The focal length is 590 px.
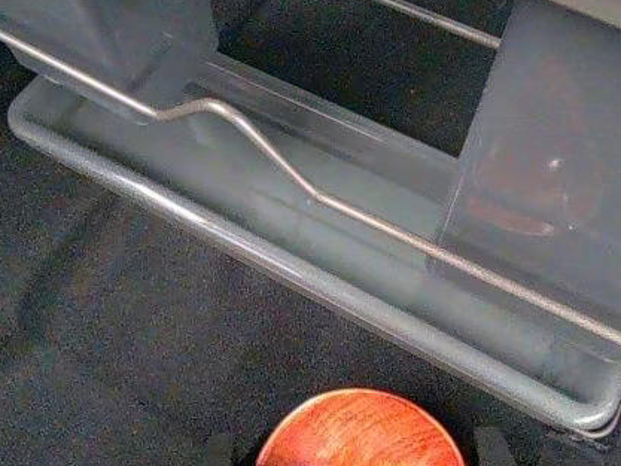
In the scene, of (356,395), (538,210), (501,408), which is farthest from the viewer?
(501,408)

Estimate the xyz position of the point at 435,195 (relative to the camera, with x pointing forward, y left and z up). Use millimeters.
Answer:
(210, -45, 13)

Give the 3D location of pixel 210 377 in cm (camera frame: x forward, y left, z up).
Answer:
(19.7, 3.3, -4.8)

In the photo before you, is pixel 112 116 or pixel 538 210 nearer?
pixel 538 210

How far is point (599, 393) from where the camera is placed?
0.174 m

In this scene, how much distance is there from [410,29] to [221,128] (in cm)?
9.8

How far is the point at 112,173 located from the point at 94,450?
94 mm

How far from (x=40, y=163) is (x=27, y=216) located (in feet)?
0.077

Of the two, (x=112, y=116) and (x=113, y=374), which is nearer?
(x=113, y=374)

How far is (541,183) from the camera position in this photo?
0.356ft

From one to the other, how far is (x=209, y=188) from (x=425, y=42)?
0.381 feet

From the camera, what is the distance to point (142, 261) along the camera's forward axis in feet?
0.698

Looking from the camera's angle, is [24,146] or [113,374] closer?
[113,374]

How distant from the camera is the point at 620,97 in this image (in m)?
0.082

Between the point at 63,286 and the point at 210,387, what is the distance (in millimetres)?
66

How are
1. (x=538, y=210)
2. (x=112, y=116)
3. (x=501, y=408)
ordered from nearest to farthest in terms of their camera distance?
1. (x=538, y=210)
2. (x=501, y=408)
3. (x=112, y=116)

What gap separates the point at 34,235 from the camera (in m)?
0.219

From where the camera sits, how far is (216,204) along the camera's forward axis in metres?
0.209

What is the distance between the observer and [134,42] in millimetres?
159

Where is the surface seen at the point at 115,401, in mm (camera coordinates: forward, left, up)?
(196, 65, -56)

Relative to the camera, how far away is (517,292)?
12.2cm

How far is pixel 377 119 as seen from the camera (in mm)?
238

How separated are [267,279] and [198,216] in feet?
0.106
